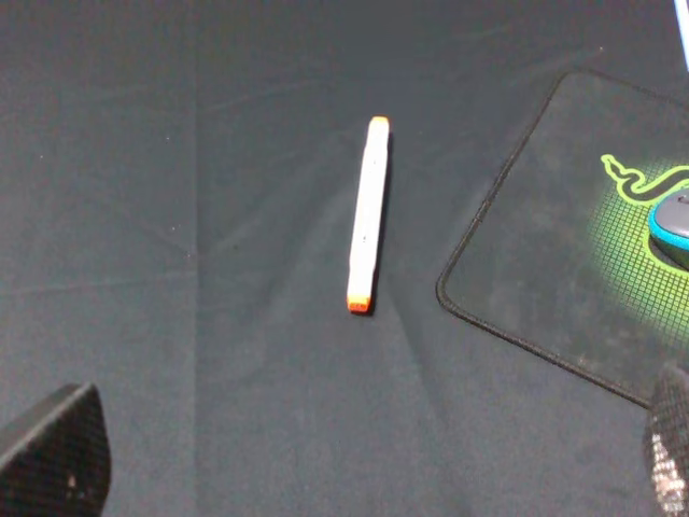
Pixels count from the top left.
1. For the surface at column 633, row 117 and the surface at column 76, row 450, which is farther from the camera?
surface at column 633, row 117
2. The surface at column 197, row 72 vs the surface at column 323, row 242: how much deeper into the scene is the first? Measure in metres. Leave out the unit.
0.083
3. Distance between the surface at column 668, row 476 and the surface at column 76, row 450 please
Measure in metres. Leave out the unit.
0.085
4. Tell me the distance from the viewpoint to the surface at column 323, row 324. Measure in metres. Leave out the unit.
0.386
